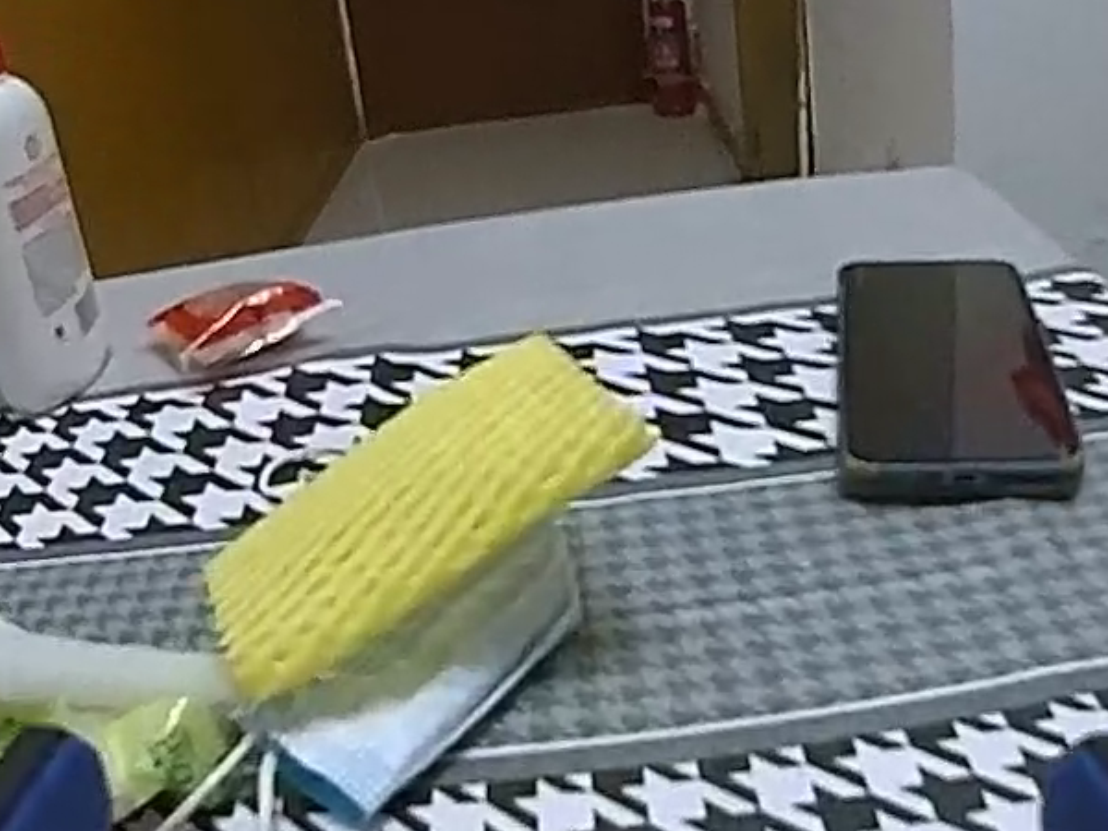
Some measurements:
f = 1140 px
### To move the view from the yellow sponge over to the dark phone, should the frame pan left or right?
right

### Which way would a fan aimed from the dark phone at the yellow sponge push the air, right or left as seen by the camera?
left

